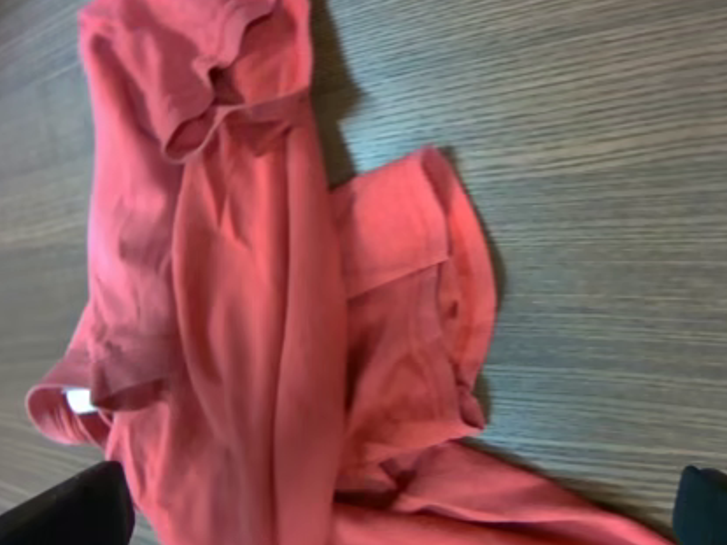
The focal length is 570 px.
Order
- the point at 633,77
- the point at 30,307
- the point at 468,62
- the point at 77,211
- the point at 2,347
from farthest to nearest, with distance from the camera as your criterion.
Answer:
1. the point at 2,347
2. the point at 30,307
3. the point at 77,211
4. the point at 468,62
5. the point at 633,77

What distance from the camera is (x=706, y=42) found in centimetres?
19.2

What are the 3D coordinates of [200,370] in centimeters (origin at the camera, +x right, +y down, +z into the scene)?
(-8.1, 4.9, 29.1)

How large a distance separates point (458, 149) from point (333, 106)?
0.07m

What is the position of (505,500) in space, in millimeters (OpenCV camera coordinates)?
(66, 105, 255)

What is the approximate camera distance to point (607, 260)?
0.22 m

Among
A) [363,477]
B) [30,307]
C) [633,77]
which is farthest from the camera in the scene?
[30,307]

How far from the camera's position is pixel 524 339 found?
0.25m

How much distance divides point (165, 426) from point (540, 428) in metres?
0.20

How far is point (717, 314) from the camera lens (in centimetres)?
20.6

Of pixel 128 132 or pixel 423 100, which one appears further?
pixel 128 132

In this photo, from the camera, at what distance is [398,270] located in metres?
0.27

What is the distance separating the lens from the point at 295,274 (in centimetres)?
26.8

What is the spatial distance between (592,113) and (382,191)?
9.6 cm

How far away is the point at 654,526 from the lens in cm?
23.4

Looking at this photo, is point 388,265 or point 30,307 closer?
point 388,265

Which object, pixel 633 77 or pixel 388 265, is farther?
pixel 388 265

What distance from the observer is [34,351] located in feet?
1.48

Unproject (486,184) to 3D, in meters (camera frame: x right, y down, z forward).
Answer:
(0.054, -0.038, 0.244)

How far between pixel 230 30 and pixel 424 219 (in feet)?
0.40

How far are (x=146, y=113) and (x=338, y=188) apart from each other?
0.355 ft

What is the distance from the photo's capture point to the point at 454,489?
0.876 ft

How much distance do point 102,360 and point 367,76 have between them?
203 millimetres
